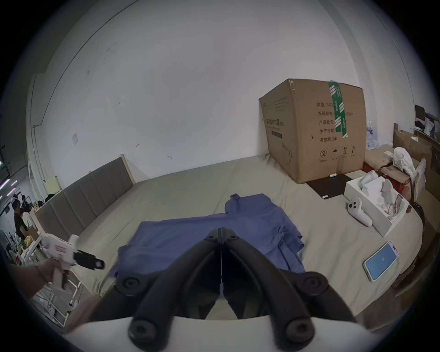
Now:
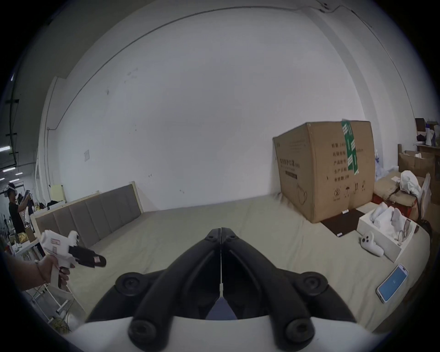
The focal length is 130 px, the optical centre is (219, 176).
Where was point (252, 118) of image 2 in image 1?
[237, 79]
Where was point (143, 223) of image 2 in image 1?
[134, 193]
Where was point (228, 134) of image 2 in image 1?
[212, 96]
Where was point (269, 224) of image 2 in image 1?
[253, 184]
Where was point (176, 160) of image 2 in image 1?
[161, 126]
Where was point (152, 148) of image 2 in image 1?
[136, 118]
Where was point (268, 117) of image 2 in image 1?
[254, 78]
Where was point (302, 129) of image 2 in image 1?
[284, 86]
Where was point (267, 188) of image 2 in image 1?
[254, 150]
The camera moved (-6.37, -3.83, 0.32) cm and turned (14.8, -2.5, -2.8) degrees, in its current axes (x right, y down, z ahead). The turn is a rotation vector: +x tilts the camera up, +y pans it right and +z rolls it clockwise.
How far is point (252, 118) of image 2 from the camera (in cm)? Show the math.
In image 1: (237, 79)
Lens distortion: too large to triangulate
Estimated depth: about 104.2 cm
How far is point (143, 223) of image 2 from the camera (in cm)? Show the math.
In image 1: (134, 193)
Lens distortion: too large to triangulate
Estimated depth: about 97.2 cm
